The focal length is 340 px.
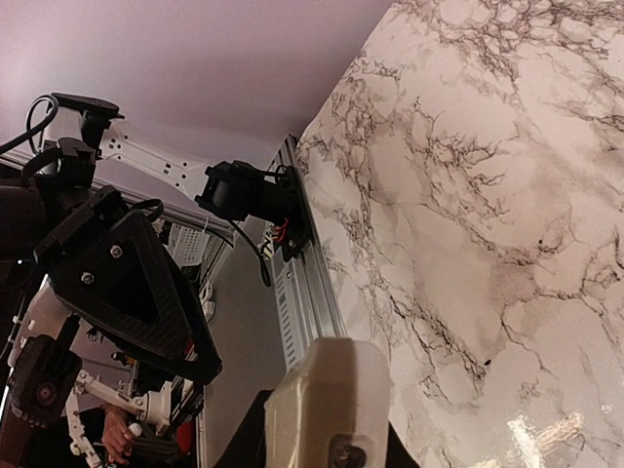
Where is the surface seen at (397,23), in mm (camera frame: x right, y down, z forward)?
(147, -327, 446)

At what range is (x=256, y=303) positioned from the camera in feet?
1.883

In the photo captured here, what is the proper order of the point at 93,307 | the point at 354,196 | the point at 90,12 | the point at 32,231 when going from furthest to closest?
the point at 90,12 → the point at 354,196 → the point at 32,231 → the point at 93,307

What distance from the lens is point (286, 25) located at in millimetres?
541

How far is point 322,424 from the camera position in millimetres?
48

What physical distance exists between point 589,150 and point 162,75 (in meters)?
0.660

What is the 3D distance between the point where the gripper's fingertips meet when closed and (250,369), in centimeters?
47.2

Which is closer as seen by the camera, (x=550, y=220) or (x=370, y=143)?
(x=550, y=220)

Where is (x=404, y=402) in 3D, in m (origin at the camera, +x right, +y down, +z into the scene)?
(0.084, 0.142, 0.249)

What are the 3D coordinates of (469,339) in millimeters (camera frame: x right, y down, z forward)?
(122, 80, 219)

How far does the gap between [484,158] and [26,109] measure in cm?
83.5

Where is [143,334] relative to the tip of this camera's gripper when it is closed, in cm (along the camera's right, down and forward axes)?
(-7.3, -0.6, 3.9)

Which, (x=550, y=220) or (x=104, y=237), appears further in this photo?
(x=550, y=220)

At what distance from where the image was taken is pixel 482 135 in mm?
262

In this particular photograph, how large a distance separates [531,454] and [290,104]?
26.16 inches

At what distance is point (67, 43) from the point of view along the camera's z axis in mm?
468

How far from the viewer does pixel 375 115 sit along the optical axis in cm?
42.9

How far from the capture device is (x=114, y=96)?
56.5cm

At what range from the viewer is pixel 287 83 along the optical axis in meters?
0.619

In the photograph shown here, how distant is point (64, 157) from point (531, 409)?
39.6cm

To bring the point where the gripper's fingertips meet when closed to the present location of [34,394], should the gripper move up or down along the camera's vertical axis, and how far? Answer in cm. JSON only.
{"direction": "down", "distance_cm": 4.0}

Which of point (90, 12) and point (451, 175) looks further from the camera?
point (90, 12)

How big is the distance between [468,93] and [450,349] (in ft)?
0.787

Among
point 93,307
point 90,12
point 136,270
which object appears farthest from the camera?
point 90,12

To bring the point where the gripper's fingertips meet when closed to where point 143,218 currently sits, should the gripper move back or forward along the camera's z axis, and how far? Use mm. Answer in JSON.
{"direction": "forward", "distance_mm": 70}

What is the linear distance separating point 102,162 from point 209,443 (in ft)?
2.114

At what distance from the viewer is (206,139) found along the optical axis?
67.1 cm
